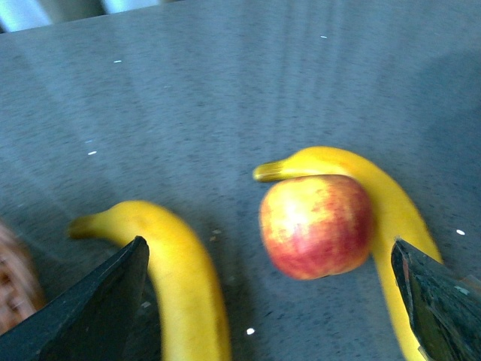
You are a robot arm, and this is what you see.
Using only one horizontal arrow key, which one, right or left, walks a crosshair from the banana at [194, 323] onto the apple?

right

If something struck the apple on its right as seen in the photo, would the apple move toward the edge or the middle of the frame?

the middle

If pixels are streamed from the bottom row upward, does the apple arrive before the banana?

no

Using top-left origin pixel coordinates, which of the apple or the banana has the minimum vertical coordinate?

the apple

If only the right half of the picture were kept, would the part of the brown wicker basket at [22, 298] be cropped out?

yes

